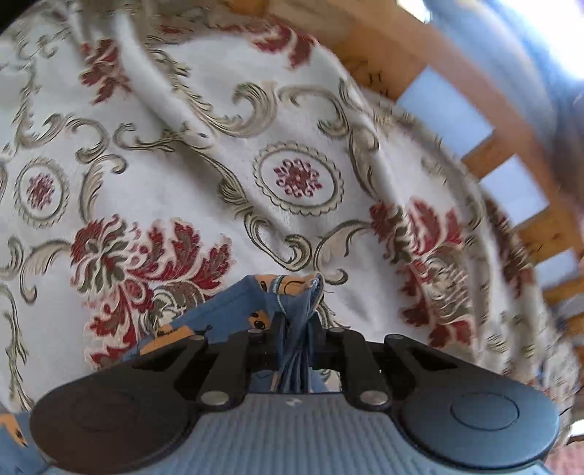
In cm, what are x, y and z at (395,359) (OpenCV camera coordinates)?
(3.2, 3.4, 7.8)

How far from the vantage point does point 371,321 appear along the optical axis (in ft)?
0.788

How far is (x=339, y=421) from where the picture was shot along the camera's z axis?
0.051 m

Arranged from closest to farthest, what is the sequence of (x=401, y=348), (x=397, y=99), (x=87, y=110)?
(x=401, y=348) < (x=87, y=110) < (x=397, y=99)

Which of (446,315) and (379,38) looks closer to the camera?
(446,315)

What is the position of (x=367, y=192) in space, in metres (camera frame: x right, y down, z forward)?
(0.069, -0.058, 0.246)

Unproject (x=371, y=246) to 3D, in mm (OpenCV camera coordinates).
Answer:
(72, -7, 249)

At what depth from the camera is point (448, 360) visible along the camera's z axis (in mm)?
72

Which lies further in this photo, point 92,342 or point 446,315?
point 446,315

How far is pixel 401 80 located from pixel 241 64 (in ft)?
0.805

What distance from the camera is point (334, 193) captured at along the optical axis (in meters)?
0.243

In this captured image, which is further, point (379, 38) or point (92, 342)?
point (379, 38)

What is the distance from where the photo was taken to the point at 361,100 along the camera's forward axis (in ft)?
0.724

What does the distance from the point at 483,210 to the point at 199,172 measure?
0.326 meters

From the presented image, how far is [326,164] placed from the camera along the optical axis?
238 millimetres

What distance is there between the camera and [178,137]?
0.228m

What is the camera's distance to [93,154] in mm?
193

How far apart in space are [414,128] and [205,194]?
0.850 feet

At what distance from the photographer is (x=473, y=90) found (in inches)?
10.77

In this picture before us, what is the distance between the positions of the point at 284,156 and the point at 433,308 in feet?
0.666

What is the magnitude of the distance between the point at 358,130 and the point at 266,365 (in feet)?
0.708

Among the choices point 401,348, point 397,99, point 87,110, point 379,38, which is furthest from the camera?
point 397,99

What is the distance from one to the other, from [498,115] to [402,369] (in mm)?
417
